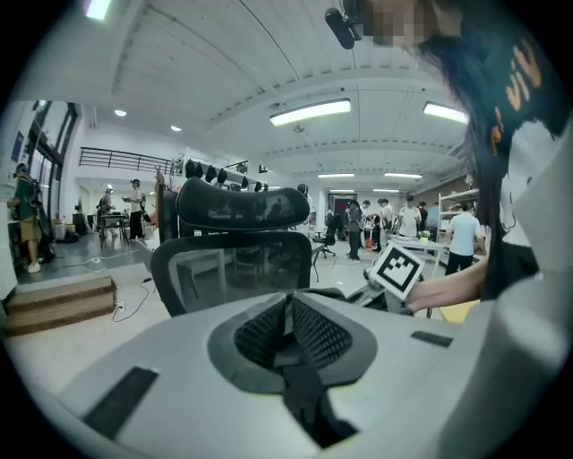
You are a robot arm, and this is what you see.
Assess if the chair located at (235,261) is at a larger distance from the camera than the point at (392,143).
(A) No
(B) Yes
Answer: (A)
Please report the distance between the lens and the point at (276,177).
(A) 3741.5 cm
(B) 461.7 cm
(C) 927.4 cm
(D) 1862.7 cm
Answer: (B)
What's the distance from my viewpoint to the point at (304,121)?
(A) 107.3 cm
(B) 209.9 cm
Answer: (B)
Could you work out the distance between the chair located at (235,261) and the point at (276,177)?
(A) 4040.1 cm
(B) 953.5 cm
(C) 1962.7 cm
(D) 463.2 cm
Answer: (D)
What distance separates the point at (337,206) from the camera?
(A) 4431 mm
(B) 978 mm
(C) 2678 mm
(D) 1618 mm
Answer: (A)
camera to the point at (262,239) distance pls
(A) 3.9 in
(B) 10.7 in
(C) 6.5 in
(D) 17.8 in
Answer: (D)
